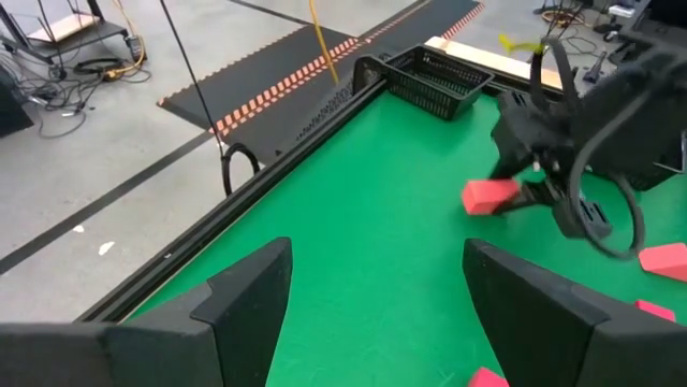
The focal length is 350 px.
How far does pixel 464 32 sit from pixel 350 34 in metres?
0.932

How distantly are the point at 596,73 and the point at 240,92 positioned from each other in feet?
6.239

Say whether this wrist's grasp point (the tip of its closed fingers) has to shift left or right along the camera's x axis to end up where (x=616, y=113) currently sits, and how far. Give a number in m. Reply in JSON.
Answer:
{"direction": "right", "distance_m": 0.180}

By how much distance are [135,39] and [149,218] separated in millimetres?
1741

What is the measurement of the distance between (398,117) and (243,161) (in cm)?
115.9

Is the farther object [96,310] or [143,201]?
[143,201]

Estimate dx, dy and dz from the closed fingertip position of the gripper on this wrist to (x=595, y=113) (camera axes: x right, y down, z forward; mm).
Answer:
(174, -81, 145)

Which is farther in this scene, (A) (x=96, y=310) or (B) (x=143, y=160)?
(B) (x=143, y=160)

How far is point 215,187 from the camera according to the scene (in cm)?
163.5

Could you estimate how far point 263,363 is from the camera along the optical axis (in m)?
0.083

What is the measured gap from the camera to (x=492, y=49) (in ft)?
8.582

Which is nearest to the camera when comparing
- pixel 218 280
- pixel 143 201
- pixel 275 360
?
pixel 218 280

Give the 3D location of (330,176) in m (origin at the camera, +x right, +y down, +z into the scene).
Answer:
(-0.022, -0.027, 0.467)

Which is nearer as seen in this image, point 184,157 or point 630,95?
point 630,95

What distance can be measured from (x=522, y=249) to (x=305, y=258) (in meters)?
0.247

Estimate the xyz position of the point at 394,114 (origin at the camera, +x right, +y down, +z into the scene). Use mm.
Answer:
(78, -134, 567)

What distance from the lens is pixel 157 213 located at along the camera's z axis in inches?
59.99

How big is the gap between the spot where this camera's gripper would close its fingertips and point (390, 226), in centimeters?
30.6

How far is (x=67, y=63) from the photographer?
2354 mm

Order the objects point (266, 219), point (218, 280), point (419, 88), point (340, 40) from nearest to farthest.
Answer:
point (218, 280), point (266, 219), point (419, 88), point (340, 40)

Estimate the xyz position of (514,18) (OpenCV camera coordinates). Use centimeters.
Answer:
(148.0, -156.5, 303.0)

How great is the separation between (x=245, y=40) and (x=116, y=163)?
1.409 m

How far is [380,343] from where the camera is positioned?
1.046 feet

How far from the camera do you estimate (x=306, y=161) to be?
0.485 m

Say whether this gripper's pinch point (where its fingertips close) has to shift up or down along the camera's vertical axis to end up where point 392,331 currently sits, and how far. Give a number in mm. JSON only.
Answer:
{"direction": "down", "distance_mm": 108}

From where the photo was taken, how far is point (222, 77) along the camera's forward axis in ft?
7.353

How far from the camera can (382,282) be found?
362 mm
